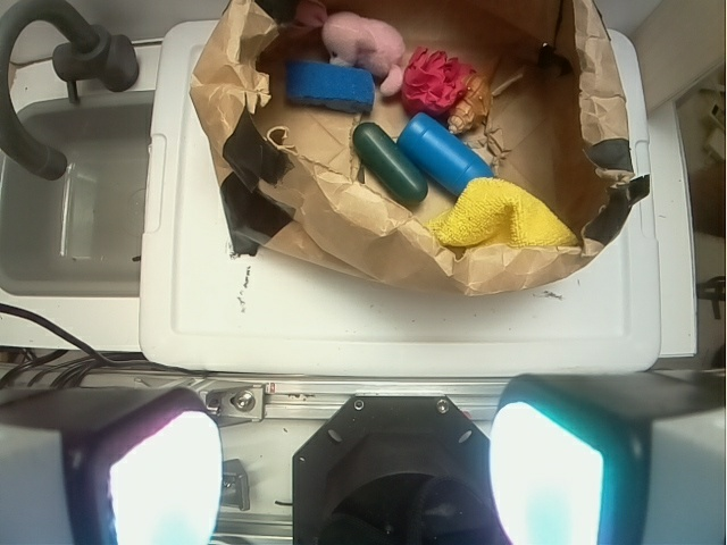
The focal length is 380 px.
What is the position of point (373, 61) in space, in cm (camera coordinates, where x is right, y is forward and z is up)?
(2.1, 27.3, 16.1)

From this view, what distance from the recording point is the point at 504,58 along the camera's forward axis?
11.07 inches

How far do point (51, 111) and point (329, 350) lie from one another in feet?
1.053

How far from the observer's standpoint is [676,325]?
11.06 inches

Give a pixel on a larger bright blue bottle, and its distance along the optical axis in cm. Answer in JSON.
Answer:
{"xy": [443, 153], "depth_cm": 26.5}

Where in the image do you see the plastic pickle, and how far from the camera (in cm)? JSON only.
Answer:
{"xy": [390, 164], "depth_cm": 27.1}

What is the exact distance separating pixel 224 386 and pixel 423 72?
277 mm

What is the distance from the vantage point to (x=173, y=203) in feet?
0.947

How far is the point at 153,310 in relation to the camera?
28.1 cm

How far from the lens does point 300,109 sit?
28.8 cm

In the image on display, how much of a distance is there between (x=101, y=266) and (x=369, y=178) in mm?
226

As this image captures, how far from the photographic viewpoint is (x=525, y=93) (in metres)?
0.278

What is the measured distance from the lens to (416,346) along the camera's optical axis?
28.0 centimetres

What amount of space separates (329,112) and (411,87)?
6.4cm

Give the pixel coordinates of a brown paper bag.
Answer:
[341,234]

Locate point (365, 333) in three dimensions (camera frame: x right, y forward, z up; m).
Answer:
(0.015, 0.282, -0.041)

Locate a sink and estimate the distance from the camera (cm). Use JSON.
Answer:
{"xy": [68, 216], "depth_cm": 29.9}

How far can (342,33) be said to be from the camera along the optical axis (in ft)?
0.855
